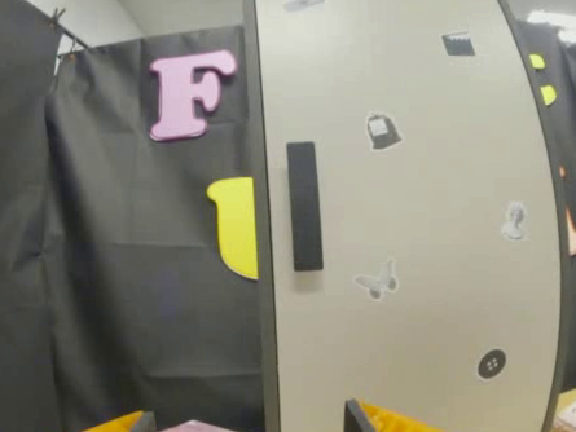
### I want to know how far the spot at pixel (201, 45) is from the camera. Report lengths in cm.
130.9cm

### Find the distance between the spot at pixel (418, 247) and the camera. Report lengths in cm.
46.2cm

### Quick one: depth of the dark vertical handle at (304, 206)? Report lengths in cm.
44.9cm

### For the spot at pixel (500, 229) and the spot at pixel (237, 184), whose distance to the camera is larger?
the spot at pixel (237, 184)

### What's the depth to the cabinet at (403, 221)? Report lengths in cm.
46.7cm

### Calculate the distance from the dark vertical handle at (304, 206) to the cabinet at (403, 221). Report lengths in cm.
11.9cm

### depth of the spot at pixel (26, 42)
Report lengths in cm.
104.8cm

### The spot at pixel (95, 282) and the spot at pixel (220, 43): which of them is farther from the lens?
the spot at pixel (220, 43)

